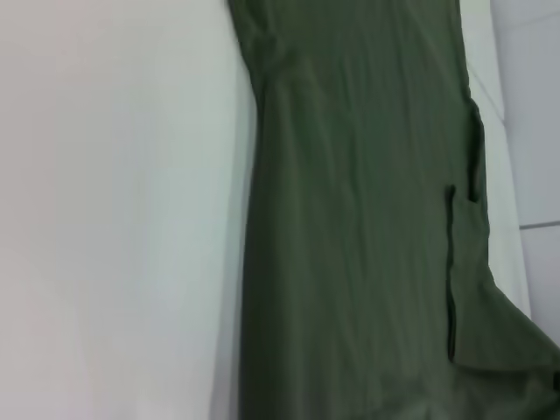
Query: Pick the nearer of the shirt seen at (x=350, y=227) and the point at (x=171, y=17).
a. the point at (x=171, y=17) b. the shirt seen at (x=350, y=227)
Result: a.
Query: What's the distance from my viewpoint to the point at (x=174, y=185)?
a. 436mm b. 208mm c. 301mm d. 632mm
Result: b.
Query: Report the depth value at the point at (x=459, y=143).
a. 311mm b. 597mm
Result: b.
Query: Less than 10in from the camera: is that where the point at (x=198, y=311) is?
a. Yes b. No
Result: a.
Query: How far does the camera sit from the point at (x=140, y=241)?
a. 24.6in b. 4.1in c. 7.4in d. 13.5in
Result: c.
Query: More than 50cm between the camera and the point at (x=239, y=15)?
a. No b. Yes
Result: a.
